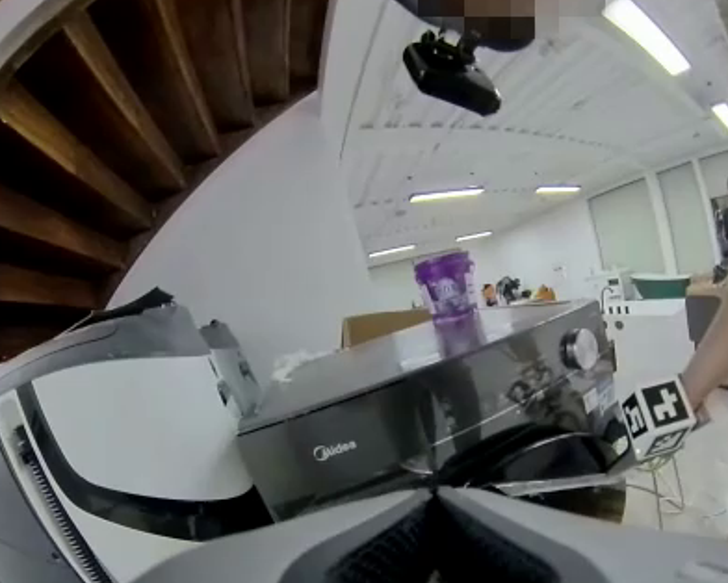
I want to know how far the spot at x=454, y=375 is from the camera. (Unit: inches) Just the number.
=> 11.8
I want to know how far the purple cup located at x=442, y=285 is from the camera. (Unit: inches) Just the number.
=> 27.7
I want to know how far the spot at x=621, y=158 is from the camera. (Unit: inches) Just the number.
=> 131.6
